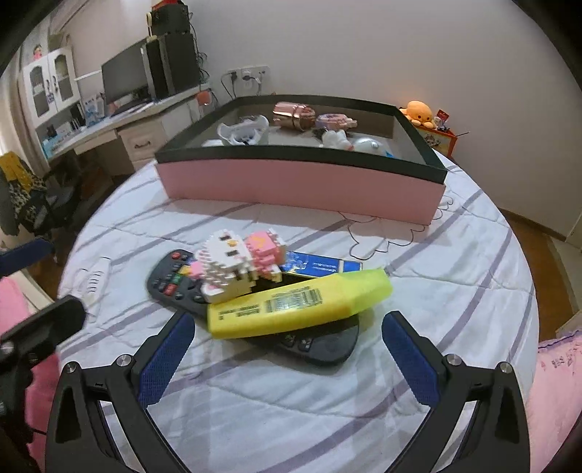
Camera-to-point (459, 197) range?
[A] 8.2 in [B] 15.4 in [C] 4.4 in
A

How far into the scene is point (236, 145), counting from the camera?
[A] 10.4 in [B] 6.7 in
B

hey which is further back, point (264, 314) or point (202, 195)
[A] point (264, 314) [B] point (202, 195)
B

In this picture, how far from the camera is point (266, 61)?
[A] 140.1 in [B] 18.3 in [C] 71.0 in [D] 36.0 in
D

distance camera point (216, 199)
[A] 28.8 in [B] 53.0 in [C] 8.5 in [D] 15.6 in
C

